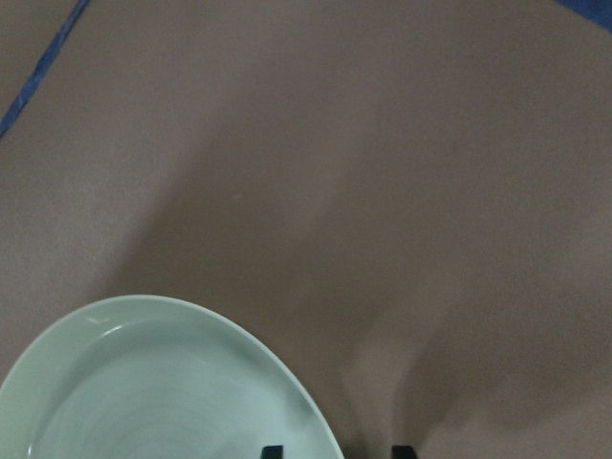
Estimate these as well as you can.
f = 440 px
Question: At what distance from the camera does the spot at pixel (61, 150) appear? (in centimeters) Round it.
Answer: 25 cm.

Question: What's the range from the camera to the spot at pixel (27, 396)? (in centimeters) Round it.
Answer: Roughly 23 cm.

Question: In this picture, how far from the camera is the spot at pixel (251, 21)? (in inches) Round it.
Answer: I'd estimate 9 in.

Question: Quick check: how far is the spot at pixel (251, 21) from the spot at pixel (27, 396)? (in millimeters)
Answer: Looks like 224 mm.

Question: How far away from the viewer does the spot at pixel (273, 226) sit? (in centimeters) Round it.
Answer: Roughly 21 cm.

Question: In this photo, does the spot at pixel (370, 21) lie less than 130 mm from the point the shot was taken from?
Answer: no

